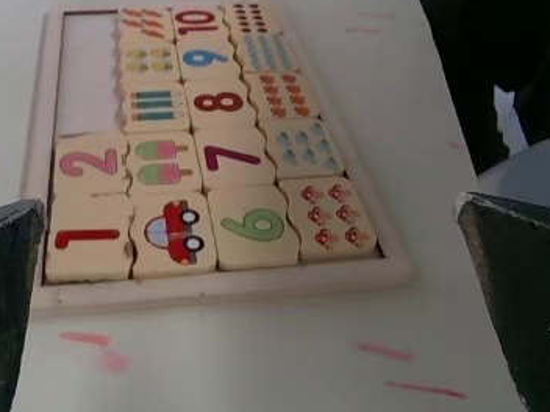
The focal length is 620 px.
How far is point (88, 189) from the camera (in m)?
0.22
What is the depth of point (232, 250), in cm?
20.4
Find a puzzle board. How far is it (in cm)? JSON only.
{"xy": [192, 163], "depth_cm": 23.7}
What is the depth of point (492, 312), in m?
0.09
